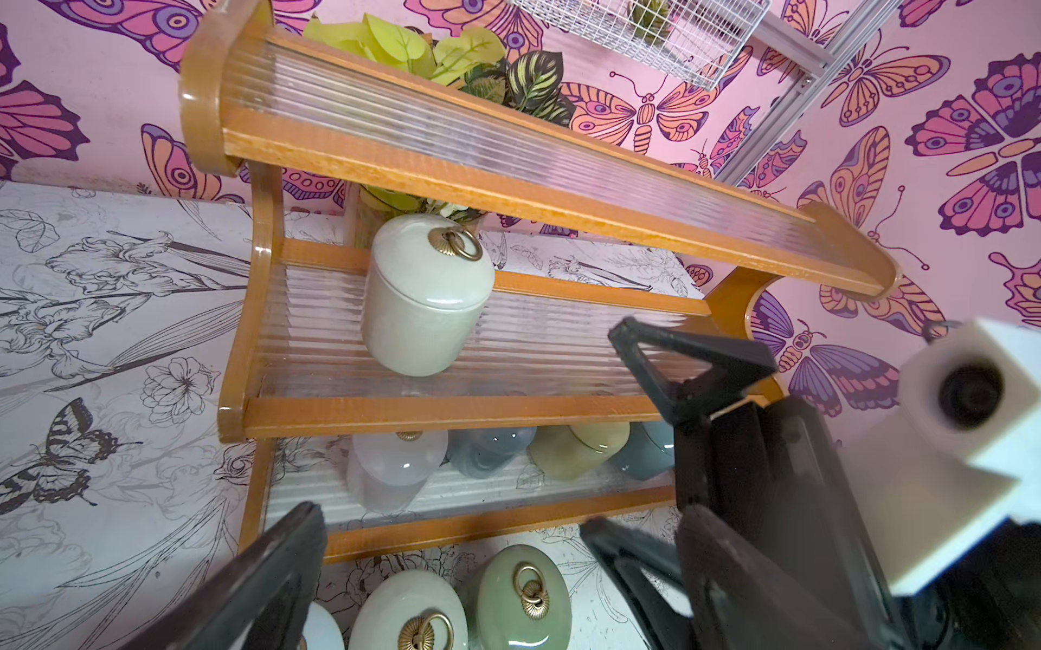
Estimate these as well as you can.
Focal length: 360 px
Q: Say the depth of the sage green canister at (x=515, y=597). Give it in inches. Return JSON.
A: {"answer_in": 10.0}
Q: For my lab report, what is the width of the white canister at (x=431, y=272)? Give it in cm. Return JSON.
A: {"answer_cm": 6.8}
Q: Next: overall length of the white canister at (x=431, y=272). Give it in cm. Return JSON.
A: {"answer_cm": 9.6}
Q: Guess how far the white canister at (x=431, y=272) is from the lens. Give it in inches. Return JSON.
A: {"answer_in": 7.8}
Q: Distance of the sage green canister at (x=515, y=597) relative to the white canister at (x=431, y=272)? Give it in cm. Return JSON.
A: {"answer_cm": 21.9}
